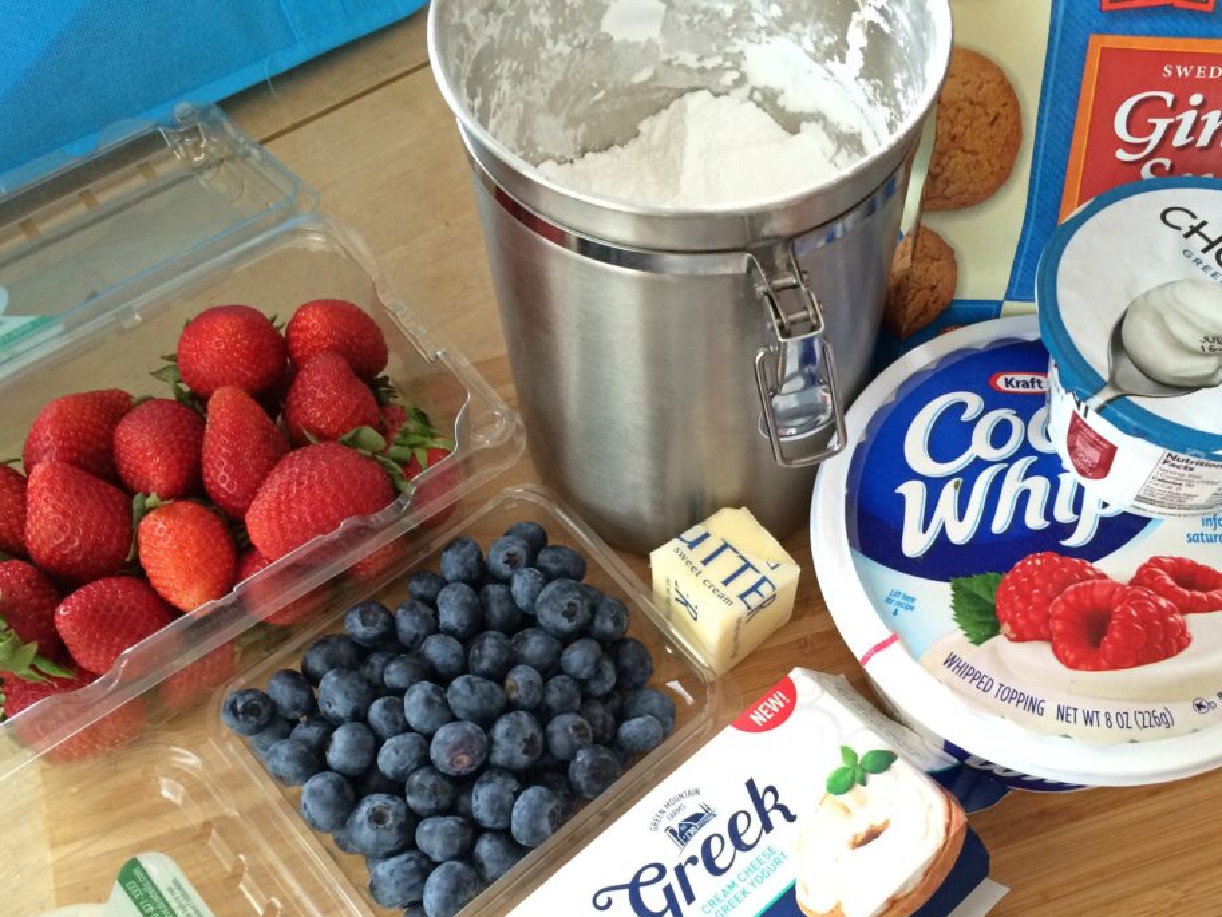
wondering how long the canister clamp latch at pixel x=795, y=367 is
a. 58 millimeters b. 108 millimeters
a.
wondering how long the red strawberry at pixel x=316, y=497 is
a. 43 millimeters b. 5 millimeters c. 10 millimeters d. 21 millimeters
a.
